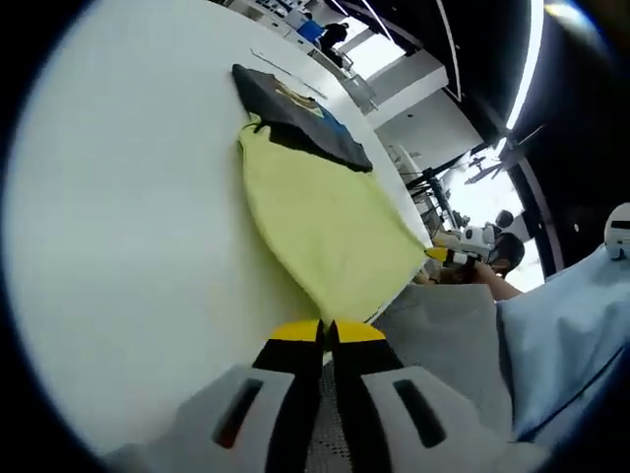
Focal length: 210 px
From where the picture was taken, the point at (x=405, y=312) is about 31 cm away.
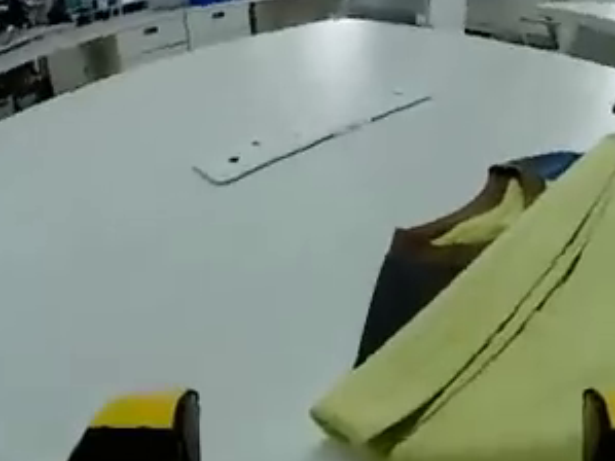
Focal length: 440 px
From where the picture was taken, the point at (x=120, y=60) is about 193 cm away.
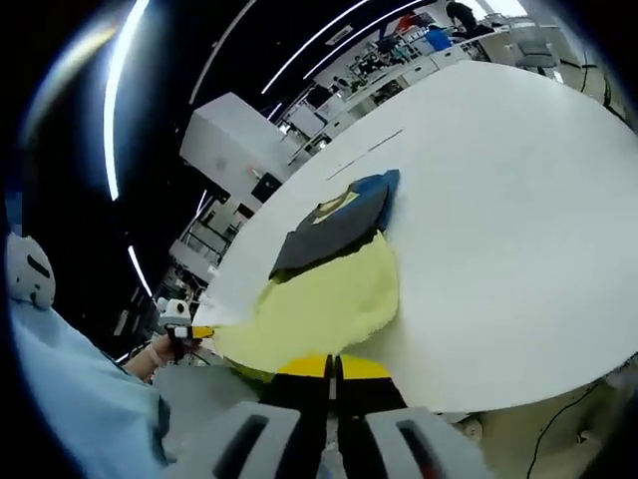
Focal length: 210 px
From where the picture was taken, the point at (x=496, y=167) is about 18 cm away.
